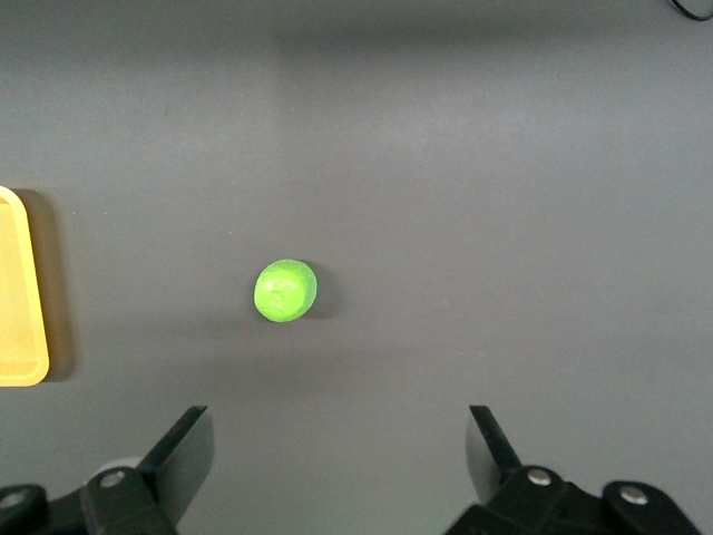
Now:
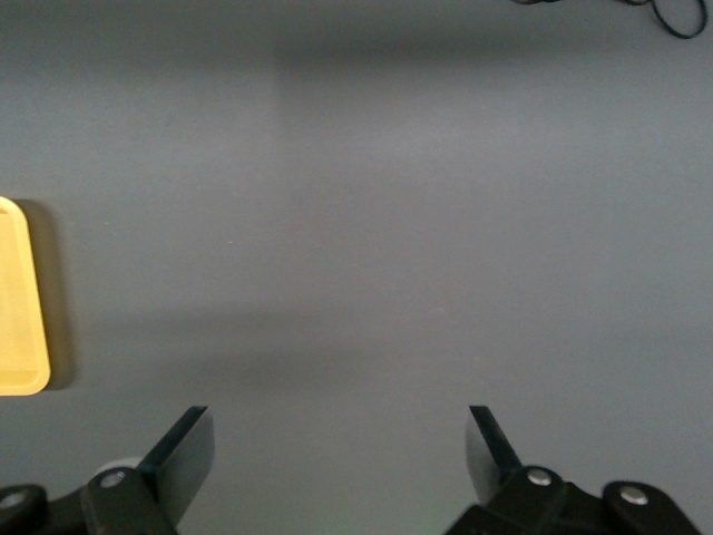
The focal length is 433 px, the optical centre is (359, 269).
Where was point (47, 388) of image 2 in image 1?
[46, 380]
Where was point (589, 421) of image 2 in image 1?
[599, 420]
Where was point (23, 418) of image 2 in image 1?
[23, 410]
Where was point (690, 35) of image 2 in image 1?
[703, 16]
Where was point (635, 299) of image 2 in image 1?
[647, 293]
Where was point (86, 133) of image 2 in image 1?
[85, 122]
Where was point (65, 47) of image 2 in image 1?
[64, 35]
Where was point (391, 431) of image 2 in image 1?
[393, 428]
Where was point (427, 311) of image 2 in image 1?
[430, 304]
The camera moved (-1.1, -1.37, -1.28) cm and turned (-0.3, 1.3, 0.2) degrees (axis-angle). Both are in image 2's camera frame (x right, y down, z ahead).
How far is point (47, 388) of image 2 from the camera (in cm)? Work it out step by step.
In image 1: (46, 380)
Lens distortion: small
Corrected for the turn = (46, 380) rotated by (0.3, -1.3, -0.2) degrees = (32, 381)
Parallax in x = 32 - 47 = -15 px
Pixels from centre = 32 - 359 = -327 px
Depth = (focal length * move right - pixels from centre * move ahead) / parallax = (433 * (-1.1) - (-327) * (-1.28)) / (-15) = (-476.3 - 418.56) / (-15) = -894.86 / (-15) = 59.7 cm
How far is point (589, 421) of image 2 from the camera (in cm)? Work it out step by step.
In image 1: (599, 420)
Lens distortion: small
Corrected for the turn = (599, 420) rotated by (0.3, -1.3, -0.2) degrees = (586, 415)
Parallax in y = 415 - 421 = -6 px, too small to triangulate
Depth ≈ 60.6 cm
